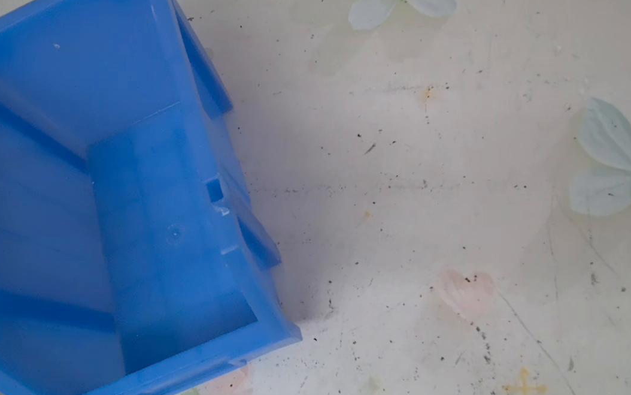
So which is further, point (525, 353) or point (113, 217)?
point (113, 217)
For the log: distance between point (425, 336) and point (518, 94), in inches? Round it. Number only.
7
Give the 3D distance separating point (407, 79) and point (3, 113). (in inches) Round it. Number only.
12
